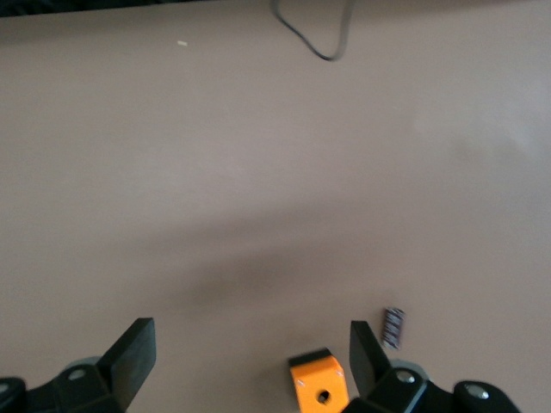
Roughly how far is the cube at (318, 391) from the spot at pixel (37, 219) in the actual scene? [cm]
Looks like 47.7 cm.
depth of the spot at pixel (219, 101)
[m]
Maybe 0.500 m.
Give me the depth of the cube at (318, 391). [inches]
Roughly 19.3 in.
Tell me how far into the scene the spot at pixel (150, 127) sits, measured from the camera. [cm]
Approximately 48.7 cm.
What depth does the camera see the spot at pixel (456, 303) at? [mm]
587 mm.
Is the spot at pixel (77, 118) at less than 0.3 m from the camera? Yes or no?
no
